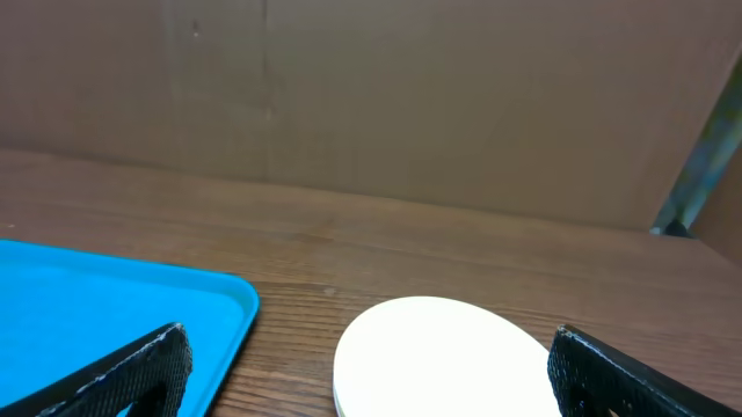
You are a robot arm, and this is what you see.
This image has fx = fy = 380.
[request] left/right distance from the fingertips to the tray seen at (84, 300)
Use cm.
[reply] left 26.2
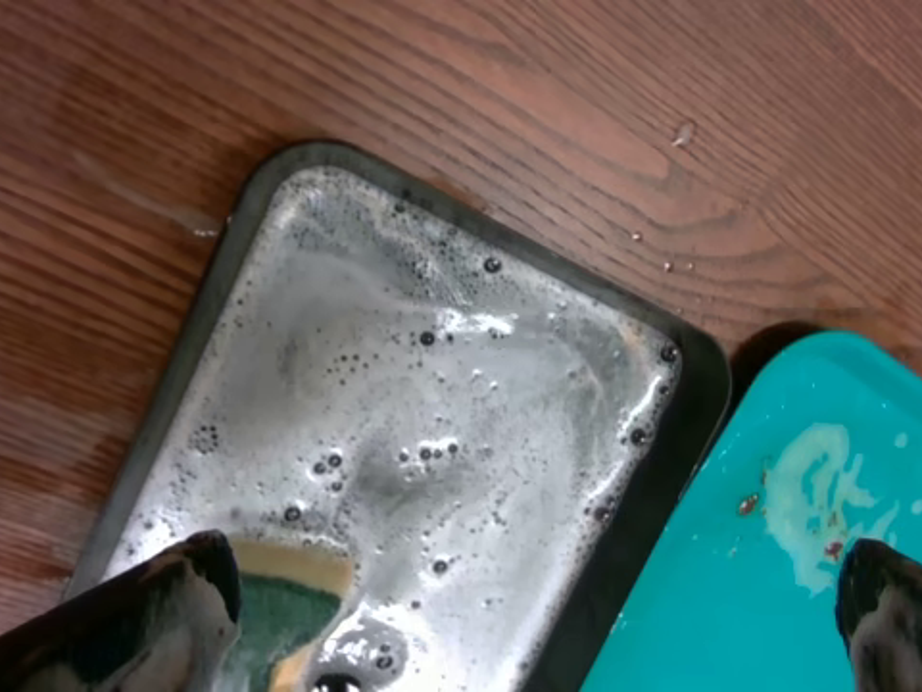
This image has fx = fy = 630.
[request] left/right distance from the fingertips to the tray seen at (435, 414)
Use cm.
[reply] left 4.0
